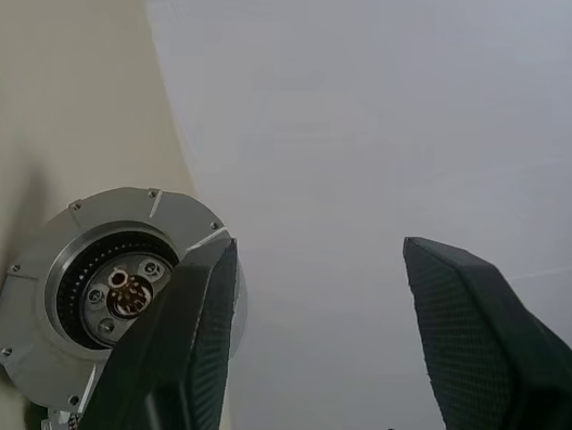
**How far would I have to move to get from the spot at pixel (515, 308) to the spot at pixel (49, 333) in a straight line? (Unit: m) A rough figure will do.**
0.13 metres

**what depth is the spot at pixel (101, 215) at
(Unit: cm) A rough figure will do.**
15 centimetres

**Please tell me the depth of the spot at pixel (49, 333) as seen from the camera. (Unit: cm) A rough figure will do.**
13 centimetres

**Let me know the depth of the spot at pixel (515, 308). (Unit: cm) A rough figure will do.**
7 centimetres

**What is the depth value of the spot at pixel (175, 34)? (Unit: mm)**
570 millimetres

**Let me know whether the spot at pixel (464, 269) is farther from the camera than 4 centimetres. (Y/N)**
Y

